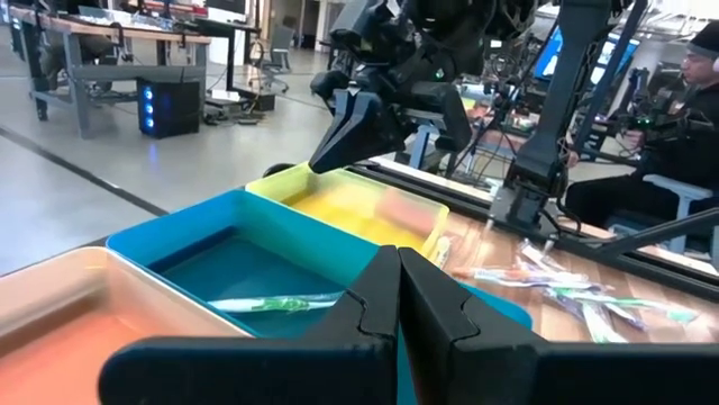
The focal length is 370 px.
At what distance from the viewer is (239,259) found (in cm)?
45.7

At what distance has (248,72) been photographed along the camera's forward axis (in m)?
5.102

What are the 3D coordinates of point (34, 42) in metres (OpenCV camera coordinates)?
(-2.761, -1.374, 3.045)

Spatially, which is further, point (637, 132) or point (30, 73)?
point (30, 73)

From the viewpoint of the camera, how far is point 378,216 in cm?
63.9

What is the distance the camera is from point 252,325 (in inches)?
14.38

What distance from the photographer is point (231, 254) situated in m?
0.463

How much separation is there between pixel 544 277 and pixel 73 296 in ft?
1.878

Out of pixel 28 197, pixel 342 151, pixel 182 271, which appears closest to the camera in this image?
pixel 342 151

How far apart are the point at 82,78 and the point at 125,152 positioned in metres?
0.703

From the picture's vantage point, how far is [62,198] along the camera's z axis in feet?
6.895

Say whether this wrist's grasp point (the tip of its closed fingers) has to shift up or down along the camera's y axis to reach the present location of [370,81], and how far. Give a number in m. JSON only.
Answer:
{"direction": "up", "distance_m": 0.126}

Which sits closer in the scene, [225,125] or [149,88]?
[149,88]

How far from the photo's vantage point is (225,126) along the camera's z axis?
3846 millimetres

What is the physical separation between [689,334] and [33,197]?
2.810 metres

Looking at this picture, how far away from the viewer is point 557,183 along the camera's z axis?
0.622m

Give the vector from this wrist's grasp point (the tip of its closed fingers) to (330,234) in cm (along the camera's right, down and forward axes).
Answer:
(-4.8, 1.6, 33.3)

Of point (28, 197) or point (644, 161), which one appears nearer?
point (644, 161)

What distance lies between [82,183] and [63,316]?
249.0 cm

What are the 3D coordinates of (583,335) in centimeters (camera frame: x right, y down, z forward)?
(27.5, 16.1, 44.7)

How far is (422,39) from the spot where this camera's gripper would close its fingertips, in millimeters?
274

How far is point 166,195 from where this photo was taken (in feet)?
7.631

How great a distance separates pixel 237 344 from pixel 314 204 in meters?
0.611

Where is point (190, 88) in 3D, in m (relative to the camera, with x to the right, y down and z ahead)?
(-1.573, -1.074, 3.324)

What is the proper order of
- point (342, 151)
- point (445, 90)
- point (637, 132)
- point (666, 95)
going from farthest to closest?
point (637, 132) > point (666, 95) > point (342, 151) > point (445, 90)

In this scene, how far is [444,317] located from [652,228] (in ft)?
2.345

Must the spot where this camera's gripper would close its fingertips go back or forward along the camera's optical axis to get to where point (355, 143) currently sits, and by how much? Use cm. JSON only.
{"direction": "forward", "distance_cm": 21.0}
